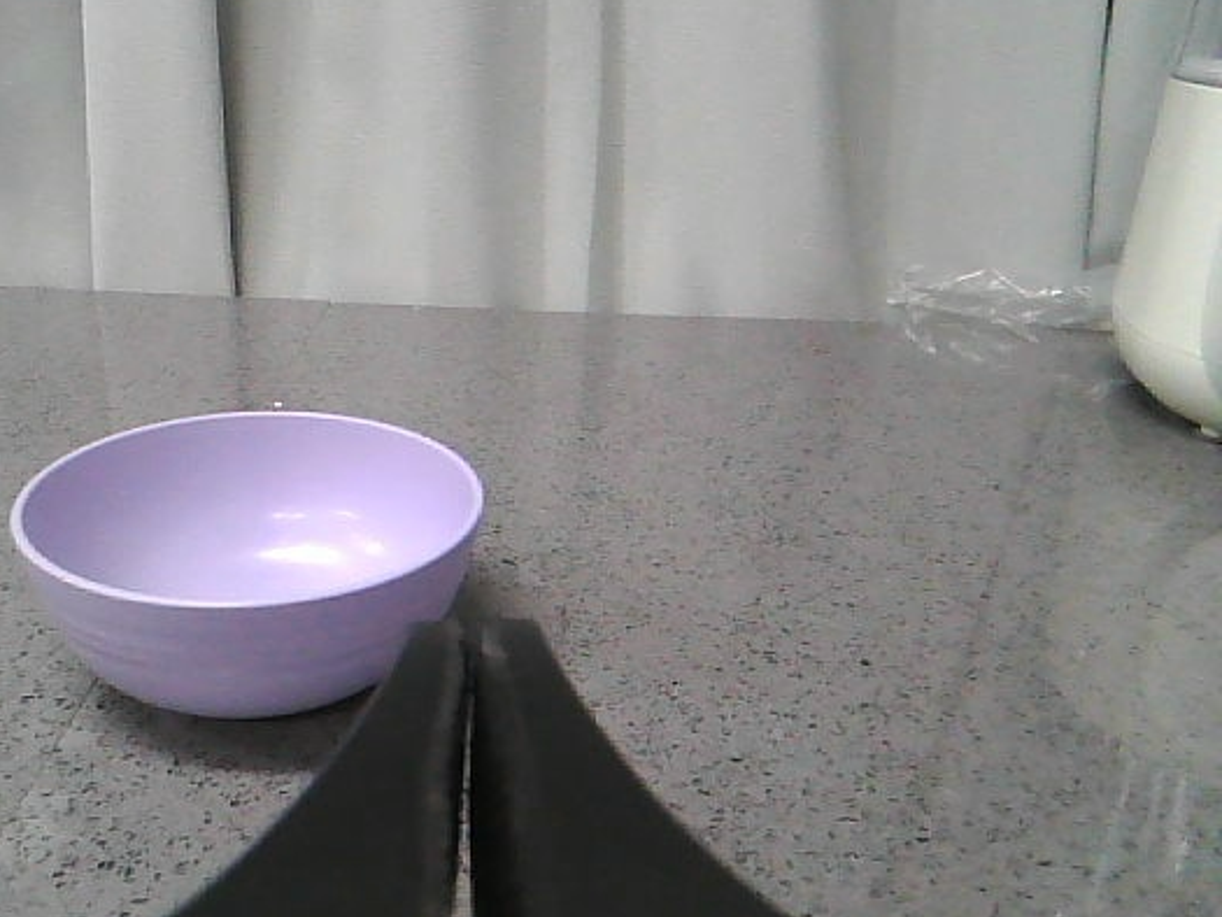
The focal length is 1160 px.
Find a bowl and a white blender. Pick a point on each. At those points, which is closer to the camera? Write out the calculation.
Bowl: pixel (240, 564), depth ≈ 38.1 cm
White blender: pixel (1167, 289), depth ≈ 55.4 cm
Compare the depths: 38.1 < 55.4
Answer: bowl
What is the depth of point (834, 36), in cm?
70.9
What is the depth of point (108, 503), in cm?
36.5
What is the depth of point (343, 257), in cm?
77.4
